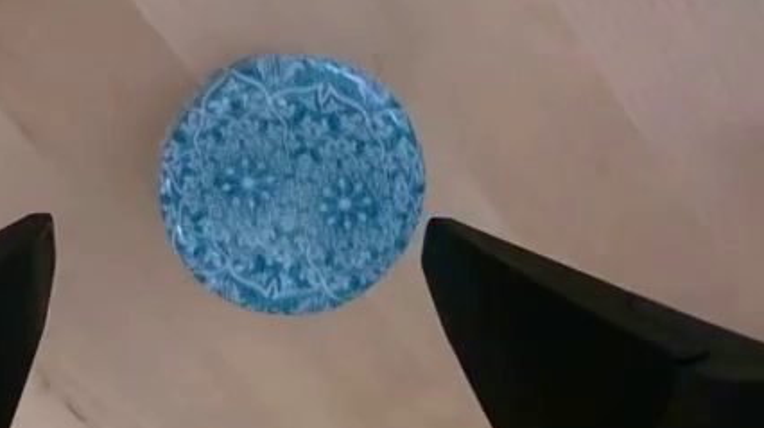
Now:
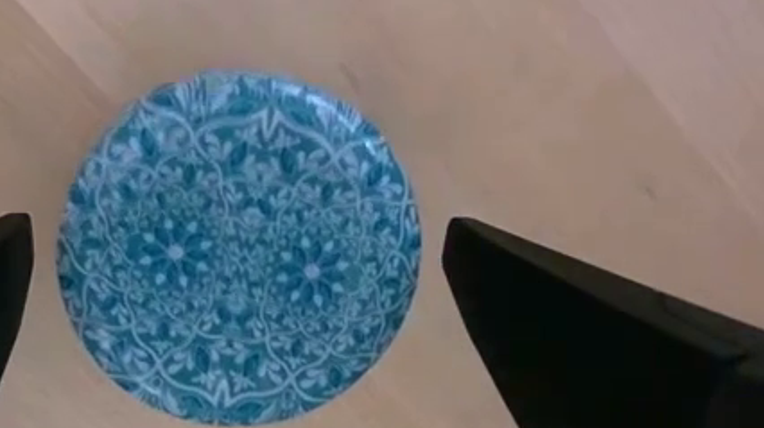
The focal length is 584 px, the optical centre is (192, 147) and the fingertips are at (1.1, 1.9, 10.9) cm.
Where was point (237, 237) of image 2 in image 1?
[293, 175]
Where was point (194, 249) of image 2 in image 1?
[261, 182]
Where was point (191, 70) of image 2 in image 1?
[252, 50]
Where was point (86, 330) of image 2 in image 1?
[178, 235]
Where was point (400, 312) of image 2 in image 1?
[405, 238]
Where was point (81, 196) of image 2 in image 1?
[183, 136]
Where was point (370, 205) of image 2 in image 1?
[391, 158]
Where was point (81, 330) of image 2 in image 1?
[174, 235]
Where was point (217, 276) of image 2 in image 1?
[276, 203]
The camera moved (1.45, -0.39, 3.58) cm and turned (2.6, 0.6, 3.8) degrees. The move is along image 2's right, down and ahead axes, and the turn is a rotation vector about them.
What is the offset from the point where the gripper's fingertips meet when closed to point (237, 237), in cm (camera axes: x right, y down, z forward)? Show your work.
In image 1: (293, 175)
Lens distortion: small
With the camera's turn undone = (293, 175) rotated by (-2.6, -0.6, -3.8) degrees = (290, 195)
Parallax in x = 290 - 237 = 53 px
Pixels from centre = 290 - 192 = 98 px
Depth = (focal length × move right - pixels from centre × move ahead) / parallax = (584 × 1.45 - 98 × 3.58) / 53 = (846.8 - 350.84) / 53 = 495.96 / 53 = 9.4 cm
Right of the camera = (x - centre x) × depth / focal length = (237 - 192) × 9.4 / 584 = 0.7 cm
Down from the camera = (y - centre y) × depth / focal length = (237 - 147) × 9.4 / 584 = 1.4 cm
Offset = (right, down, depth) - fingertips = (0.7, 1.4, 9.4) - (1.1, 1.9, 10.9) = (-0.4, -0.5, -1.5) cm
Between the fingers? yes
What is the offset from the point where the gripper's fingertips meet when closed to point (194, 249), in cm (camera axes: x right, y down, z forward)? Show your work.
In image 1: (261, 182)
Lens distortion: small
With the camera's turn undone = (261, 182) rotated by (-2.6, -0.6, -3.8) degrees = (258, 204)
Parallax in x = 258 - 194 = 64 px
Pixels from centre = 258 - 192 = 66 px
Depth = (focal length × move right - pixels from centre × move ahead) / parallax = (584 × 1.45 - 66 × 3.58) / 64 = (846.8 - 236.28) / 64 = 610.52 / 64 = 9.5 cm
Right of the camera = (x - centre x) × depth / focal length = (194 - 192) × 9.5 / 584 = 0.0 cm
Down from the camera = (y - centre y) × depth / focal length = (249 - 147) × 9.5 / 584 = 1.7 cm
Offset = (right, down, depth) - fingertips = (0.0, 1.7, 9.5) - (1.1, 1.9, 10.9) = (-1.1, -0.2, -1.4) cm
Between the fingers? yes
